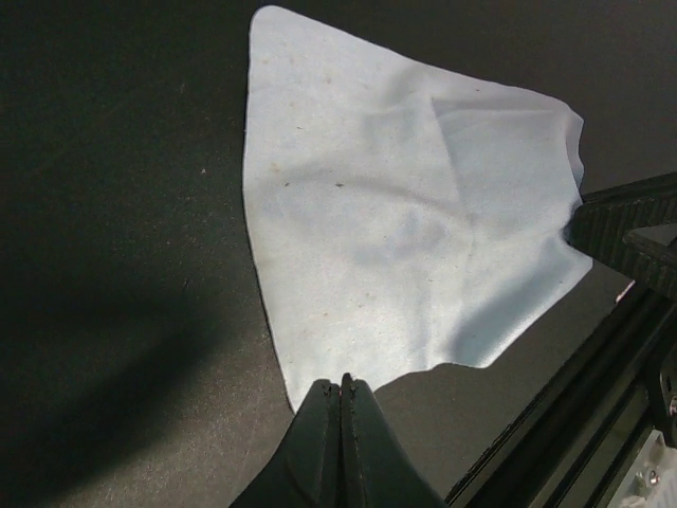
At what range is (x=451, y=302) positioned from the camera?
167 mm

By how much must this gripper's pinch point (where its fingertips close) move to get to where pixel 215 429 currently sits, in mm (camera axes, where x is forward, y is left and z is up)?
(25, 37, -17)

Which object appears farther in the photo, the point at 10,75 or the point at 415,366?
the point at 415,366

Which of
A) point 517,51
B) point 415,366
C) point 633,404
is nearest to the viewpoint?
point 415,366

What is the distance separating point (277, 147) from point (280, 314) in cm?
5.3

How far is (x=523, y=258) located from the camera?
6.77 inches

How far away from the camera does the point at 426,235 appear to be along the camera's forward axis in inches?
6.24

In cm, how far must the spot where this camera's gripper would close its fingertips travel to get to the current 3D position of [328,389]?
1.2

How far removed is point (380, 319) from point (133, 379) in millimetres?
81

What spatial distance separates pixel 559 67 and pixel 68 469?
273mm

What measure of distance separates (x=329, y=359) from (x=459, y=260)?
67 millimetres

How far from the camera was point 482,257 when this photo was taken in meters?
0.170

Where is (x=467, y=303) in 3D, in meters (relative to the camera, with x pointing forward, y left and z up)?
(0.170, -0.053, -0.019)

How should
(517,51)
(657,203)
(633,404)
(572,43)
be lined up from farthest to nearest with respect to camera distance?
1. (633,404)
2. (572,43)
3. (517,51)
4. (657,203)

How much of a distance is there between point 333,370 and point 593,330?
18.4 centimetres

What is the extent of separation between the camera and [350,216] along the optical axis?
0.143 meters

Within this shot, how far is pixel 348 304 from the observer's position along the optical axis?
14.4 cm

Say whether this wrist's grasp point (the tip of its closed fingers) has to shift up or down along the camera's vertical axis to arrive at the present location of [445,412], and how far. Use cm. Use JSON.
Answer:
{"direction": "down", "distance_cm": 3.2}

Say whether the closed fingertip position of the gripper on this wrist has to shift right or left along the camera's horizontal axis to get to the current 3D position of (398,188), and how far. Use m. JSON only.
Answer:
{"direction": "right", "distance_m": 0.021}

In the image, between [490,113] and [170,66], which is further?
[490,113]

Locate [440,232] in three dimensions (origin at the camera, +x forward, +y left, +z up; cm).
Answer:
(16.1, -3.9, 1.0)

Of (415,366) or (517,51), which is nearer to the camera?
(415,366)

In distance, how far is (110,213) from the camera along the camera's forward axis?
0.349ft

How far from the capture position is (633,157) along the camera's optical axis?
273 mm

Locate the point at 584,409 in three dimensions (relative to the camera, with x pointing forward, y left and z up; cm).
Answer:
(23.6, -14.1, -8.7)

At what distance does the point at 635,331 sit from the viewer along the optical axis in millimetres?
273

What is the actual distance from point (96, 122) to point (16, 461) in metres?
0.084
